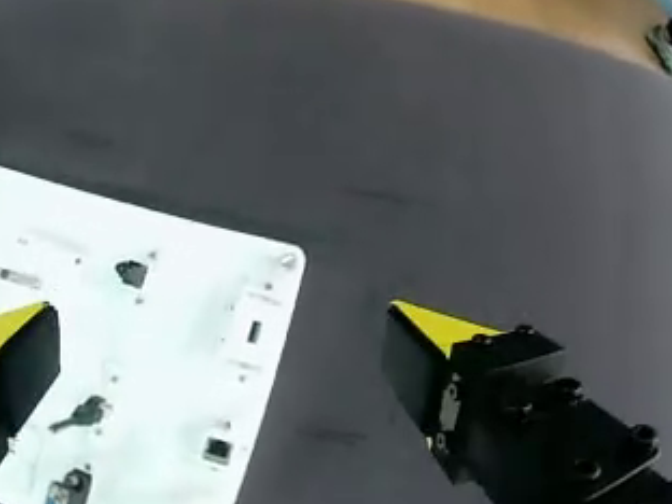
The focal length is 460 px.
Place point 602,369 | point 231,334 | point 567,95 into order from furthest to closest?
point 567,95
point 602,369
point 231,334

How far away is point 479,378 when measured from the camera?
0.260ft

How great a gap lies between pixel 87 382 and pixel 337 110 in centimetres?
25.9

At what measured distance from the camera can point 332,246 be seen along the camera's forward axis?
0.300 m

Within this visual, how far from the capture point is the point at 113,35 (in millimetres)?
323

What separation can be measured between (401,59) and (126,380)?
306 millimetres

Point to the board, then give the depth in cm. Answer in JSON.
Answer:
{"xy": [190, 294], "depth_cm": 28.1}

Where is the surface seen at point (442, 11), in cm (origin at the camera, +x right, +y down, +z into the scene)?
(10.0, -19.7, 34.4)

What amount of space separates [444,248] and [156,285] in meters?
0.191

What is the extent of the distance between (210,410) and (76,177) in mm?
195

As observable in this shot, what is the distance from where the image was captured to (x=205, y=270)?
284 mm

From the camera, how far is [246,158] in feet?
1.012

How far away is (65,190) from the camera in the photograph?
287 mm

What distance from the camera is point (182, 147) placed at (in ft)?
1.007

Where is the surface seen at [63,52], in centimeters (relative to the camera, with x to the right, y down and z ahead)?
(-23.4, -16.8, 31.6)

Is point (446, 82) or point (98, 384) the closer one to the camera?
point (98, 384)

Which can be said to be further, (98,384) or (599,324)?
(599,324)

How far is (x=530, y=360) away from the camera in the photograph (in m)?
0.081
